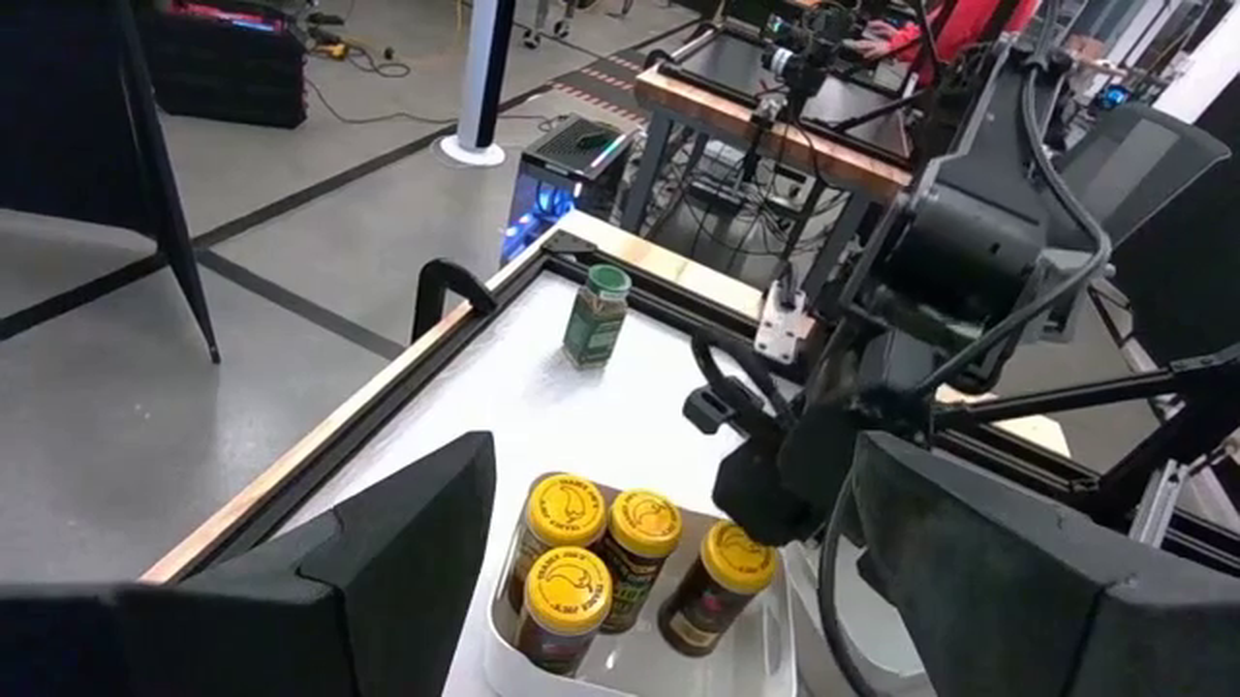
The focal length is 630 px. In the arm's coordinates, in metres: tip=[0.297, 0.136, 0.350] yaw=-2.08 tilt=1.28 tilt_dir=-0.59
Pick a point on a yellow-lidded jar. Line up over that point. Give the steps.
Yellow-lidded jar: pixel (566, 606)
Spot straight below the gripper: below the image
Gap right in the image ≈ 0.016 m
Gap up in the image ≈ 0.115 m
Image right, in the arm's axes = (cos(yaw), sin(yaw)) = (cos(-2.08), sin(-2.08)) = (-0.487, -0.873)
Image up, in the arm's axes = (-sin(yaw), cos(yaw)) = (0.873, -0.487)
Move = gap right × image right + gap up × image up = 0.016 × (-0.487, -0.873) + 0.115 × (0.873, -0.487) = (0.093, -0.070) m
Goal = tip + move = (0.297, 0.136) + (0.093, -0.070) = (0.390, 0.066) m
Length of the move = √(0.093² + (-0.070)²) = 0.116 m
Lined up already (within 0.02 m)? 0.116 ≥ 0.02, so no
